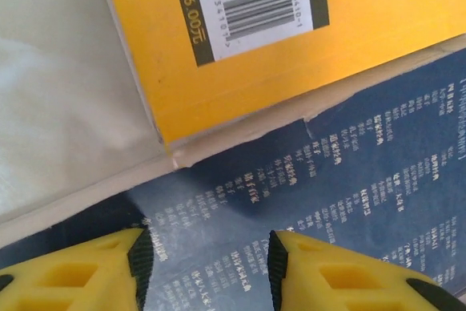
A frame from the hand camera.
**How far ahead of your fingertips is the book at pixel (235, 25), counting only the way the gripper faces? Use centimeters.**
1.1

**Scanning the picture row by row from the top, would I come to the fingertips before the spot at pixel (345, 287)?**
yes

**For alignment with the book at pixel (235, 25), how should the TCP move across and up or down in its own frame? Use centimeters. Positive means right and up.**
+0.6, +6.1

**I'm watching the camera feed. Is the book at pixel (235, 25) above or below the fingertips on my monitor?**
above

